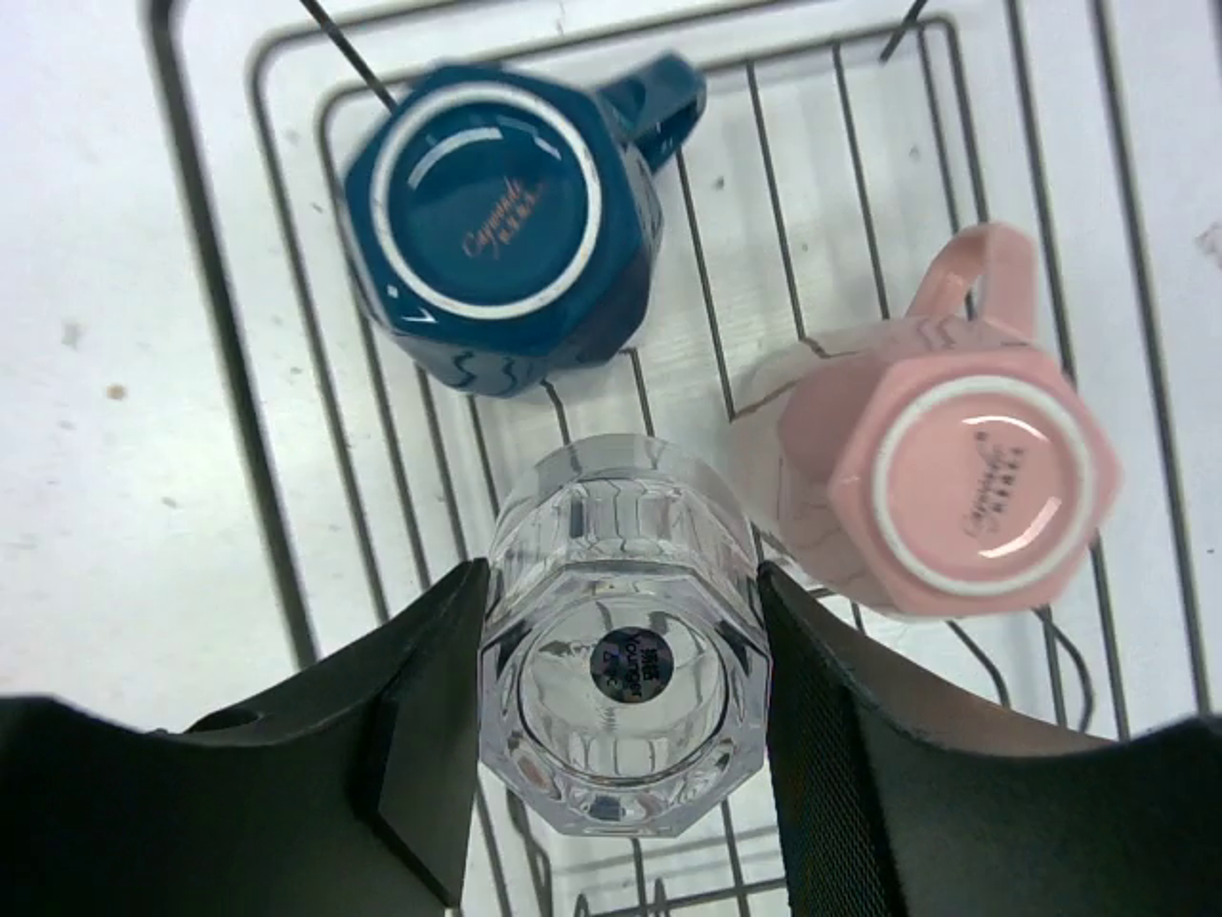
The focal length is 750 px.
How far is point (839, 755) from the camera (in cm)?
8.6
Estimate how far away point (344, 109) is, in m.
0.279
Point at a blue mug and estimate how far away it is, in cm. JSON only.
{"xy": [503, 214], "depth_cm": 15.3}
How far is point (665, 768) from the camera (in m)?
0.125
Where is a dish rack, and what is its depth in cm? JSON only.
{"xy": [833, 163], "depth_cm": 28.4}
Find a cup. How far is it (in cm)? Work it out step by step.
Position in the image: (625, 667)
Endpoints: (484, 635), (764, 635)
Size in pixels = 764 − 484 = 280 px
Real size ≈ 4.7 cm
Depth = focal length × real size / size in pixels = 750 × 4.7 / 280 = 12.6 cm
